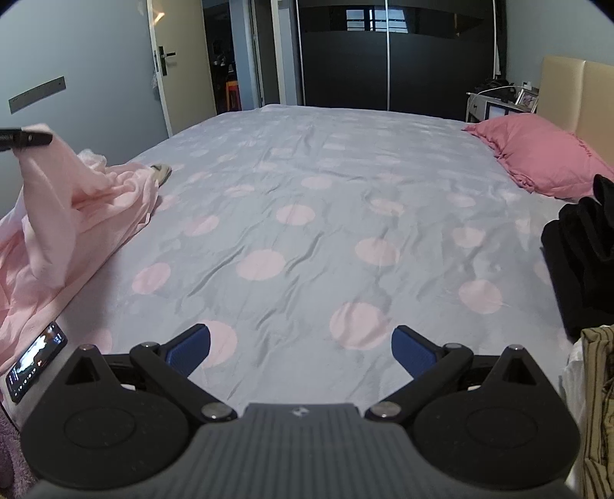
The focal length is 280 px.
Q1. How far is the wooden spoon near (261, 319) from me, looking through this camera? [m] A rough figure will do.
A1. no wooden spoon visible

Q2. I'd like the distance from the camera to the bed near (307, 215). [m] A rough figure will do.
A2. 0.52

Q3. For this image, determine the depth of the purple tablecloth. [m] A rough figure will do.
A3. no purple tablecloth visible

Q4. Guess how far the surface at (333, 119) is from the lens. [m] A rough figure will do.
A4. 1.13

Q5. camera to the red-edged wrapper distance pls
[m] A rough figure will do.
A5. no red-edged wrapper in view

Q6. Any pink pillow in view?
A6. yes

